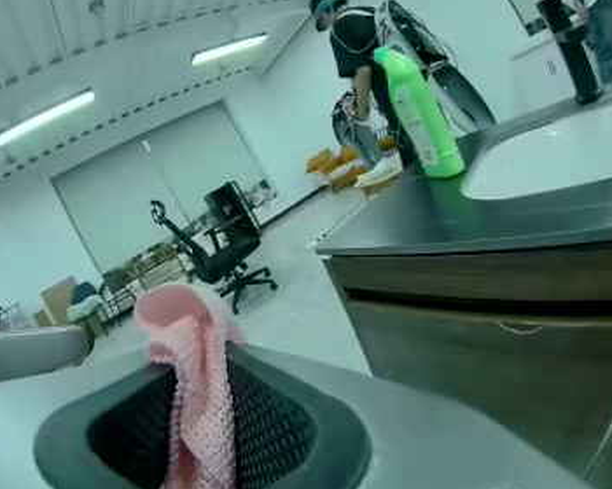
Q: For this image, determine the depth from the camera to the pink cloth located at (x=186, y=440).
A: Roughly 77 millimeters from the viewpoint.
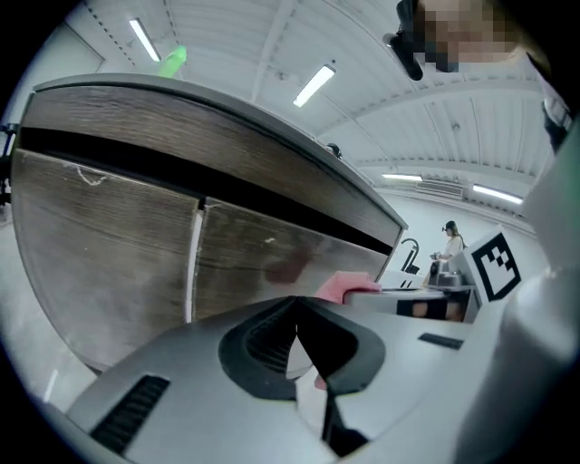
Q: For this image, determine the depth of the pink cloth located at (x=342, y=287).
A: Roughly 150 millimeters from the viewpoint.
